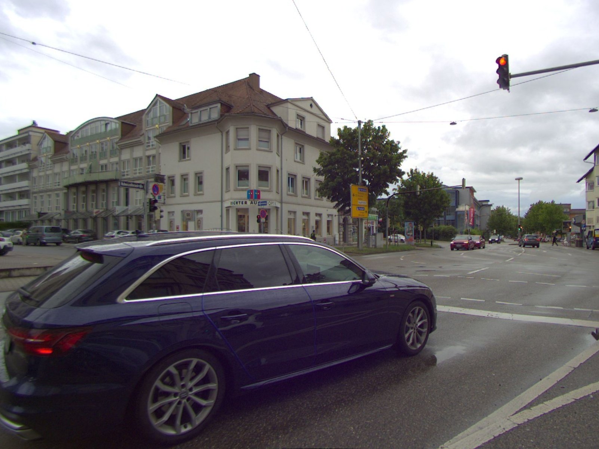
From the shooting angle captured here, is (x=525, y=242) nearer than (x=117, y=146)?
Yes

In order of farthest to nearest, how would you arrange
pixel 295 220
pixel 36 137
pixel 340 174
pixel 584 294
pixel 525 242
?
pixel 36 137
pixel 525 242
pixel 295 220
pixel 340 174
pixel 584 294

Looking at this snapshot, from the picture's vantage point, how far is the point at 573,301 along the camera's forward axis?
24.8 ft

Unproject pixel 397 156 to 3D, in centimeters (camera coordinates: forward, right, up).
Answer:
(3151, 846, 564)

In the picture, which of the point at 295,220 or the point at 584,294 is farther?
the point at 295,220

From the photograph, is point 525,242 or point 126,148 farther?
point 126,148

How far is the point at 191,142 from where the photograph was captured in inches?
1444

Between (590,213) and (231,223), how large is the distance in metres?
53.0

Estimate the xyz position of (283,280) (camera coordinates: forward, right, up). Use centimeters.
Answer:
(335, -14, -49)

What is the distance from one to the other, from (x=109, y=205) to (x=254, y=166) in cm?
2495

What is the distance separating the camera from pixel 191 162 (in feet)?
120

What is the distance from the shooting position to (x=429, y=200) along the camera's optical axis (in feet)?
162

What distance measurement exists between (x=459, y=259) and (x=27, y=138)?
222 feet

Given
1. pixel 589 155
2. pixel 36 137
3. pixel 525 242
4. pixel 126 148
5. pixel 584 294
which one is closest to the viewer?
pixel 584 294

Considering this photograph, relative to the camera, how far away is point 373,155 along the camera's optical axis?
2974cm

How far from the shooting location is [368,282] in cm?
361

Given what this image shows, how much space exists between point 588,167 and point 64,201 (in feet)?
262

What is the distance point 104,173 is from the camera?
45.9 meters

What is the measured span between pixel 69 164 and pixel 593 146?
246ft

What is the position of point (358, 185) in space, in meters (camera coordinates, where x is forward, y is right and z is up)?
(29.65, 4.80, 3.02)

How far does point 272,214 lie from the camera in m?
32.9

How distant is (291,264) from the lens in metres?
3.43

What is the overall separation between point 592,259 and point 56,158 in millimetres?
62034
